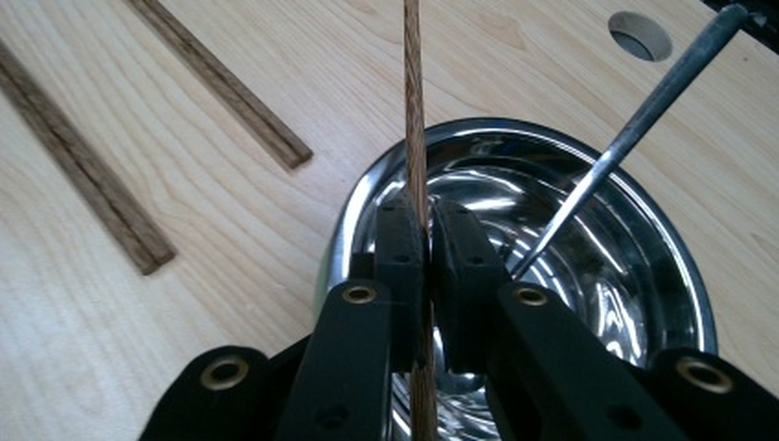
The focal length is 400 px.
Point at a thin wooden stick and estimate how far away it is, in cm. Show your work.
Position in the image: (136, 234)
Endpoints: (63, 167), (88, 149)
Span in the image = sqrt((88 - 63)**2 + (167 - 149)**2) = 31 px
Physical span ~ 1.3 cm
Distance from the camera = focal length * physical span / span in the image = 400 * 1.3 / 31 = 16.8 cm
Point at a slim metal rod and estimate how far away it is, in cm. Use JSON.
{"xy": [722, 26], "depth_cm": 14.5}
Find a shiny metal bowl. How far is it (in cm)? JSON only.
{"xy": [508, 164], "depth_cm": 16.9}
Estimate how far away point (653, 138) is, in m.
0.247
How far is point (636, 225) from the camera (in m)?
0.160
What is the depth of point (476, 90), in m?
0.238
